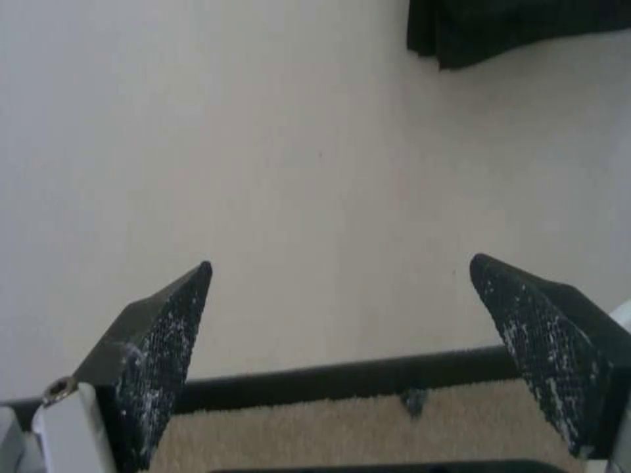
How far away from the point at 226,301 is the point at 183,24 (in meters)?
0.289

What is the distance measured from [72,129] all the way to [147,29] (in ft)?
0.471

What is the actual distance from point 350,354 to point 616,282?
1.370 ft

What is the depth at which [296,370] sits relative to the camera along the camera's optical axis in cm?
53.5

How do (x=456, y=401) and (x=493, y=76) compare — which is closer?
(x=493, y=76)

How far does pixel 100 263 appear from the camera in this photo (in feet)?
1.536

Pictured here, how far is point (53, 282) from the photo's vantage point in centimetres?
47.4

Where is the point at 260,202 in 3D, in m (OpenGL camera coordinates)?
(-0.076, 0.039, -0.444)

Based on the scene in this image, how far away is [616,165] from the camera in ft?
1.405

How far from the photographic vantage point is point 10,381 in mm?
535

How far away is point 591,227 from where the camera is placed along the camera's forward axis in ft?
1.501

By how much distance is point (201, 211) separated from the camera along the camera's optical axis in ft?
1.465

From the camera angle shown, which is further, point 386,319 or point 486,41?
point 386,319

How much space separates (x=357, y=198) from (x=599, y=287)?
396 millimetres

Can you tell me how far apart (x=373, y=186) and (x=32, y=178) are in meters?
0.460

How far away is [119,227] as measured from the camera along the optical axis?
1.480 feet

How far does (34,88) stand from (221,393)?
41.6 centimetres

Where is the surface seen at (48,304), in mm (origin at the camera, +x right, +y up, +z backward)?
(-414, -75, -486)

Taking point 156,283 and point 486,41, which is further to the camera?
point 156,283

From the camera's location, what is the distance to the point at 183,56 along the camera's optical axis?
1.251ft

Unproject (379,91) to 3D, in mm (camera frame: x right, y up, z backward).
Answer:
(80, 140, -398)
